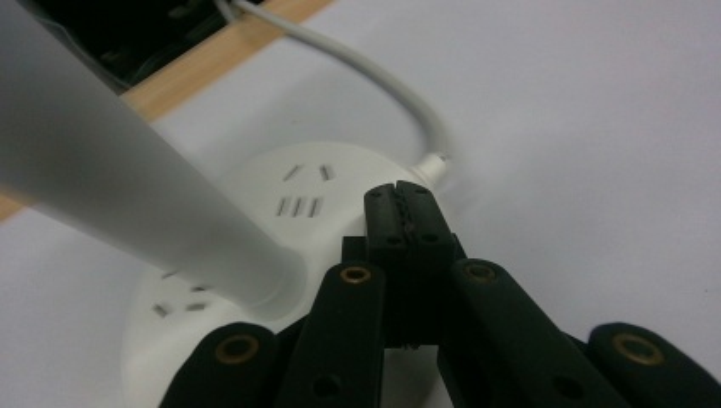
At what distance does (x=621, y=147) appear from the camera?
137 millimetres

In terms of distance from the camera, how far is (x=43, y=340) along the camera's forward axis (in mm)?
178

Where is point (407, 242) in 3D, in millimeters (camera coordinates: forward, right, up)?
(81, 10, -8)

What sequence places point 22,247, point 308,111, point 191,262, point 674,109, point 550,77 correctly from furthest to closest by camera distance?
point 22,247, point 308,111, point 550,77, point 674,109, point 191,262

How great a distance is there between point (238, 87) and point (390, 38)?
0.320ft

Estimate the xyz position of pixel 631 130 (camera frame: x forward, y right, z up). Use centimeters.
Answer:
(13.9, 10.3, 2.8)

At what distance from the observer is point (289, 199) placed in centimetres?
13.3

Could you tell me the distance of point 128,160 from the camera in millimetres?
63

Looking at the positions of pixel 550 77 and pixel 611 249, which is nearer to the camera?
pixel 611 249

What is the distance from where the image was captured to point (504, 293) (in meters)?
0.07

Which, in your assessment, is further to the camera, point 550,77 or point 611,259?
point 550,77

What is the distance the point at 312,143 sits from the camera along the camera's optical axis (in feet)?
0.47

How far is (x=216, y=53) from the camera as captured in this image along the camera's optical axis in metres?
0.28

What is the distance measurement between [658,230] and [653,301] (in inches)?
0.96

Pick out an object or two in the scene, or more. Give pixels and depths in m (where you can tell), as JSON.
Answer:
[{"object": "blurred white stem", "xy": [119, 186], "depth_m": 0.063}, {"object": "cable plug", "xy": [432, 160]}]

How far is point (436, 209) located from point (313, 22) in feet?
0.64

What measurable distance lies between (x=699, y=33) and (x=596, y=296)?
0.12 m

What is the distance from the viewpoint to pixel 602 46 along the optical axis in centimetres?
16.2
